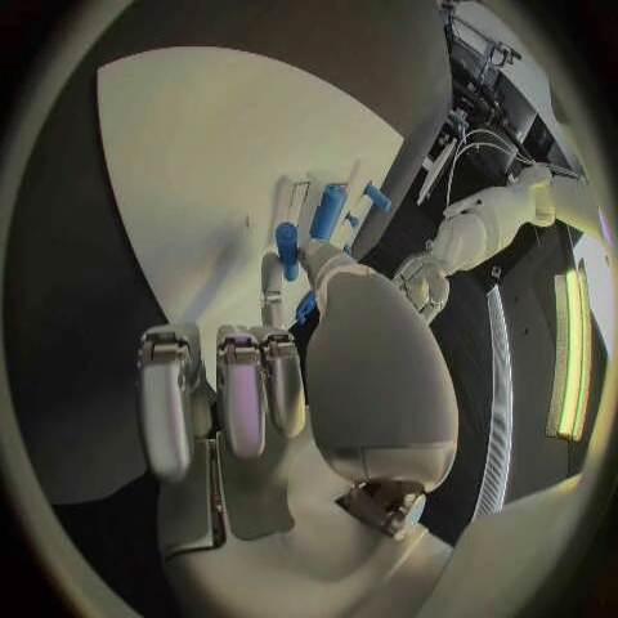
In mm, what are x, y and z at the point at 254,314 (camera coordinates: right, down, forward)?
(-70, 8, 233)

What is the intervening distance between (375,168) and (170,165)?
0.281 metres

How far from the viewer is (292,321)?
1.411 ft

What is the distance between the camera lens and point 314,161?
14.0 centimetres

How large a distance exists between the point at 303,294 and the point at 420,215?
1598mm

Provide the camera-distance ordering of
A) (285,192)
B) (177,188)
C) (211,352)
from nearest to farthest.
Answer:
(177,188) → (285,192) → (211,352)

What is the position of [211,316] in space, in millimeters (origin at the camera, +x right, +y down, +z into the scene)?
(-97, 7, 165)

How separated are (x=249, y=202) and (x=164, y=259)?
2.78 inches

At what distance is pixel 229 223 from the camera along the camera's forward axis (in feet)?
0.386

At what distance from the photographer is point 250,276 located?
179 mm

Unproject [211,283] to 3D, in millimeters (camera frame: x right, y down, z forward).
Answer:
(-83, -17, 140)

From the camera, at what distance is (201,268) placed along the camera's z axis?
4.77 inches

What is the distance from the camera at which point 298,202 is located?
15.6 cm

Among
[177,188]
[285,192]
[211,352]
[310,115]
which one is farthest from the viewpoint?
[211,352]

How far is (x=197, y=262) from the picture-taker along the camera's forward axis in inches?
4.51

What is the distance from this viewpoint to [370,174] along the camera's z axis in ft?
0.772

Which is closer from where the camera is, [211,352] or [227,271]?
[227,271]

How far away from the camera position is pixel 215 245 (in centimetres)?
12.0

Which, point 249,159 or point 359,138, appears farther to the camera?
point 359,138

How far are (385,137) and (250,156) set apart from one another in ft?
0.730

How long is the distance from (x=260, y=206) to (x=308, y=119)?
6.9 cm

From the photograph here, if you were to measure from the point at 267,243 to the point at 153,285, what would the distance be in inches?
4.29

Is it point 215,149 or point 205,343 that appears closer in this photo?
point 215,149
